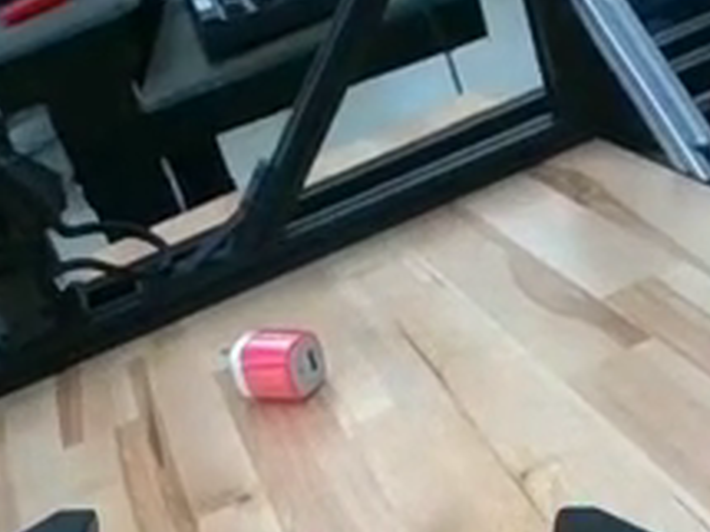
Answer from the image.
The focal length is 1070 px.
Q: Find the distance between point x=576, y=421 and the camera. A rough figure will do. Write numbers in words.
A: Forty-three centimetres
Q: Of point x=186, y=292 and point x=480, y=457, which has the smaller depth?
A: Point x=480, y=457
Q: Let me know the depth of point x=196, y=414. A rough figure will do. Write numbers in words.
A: Fifty-three centimetres
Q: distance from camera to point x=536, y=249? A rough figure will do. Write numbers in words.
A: Fifty-eight centimetres
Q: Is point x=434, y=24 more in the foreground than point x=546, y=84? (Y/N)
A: N
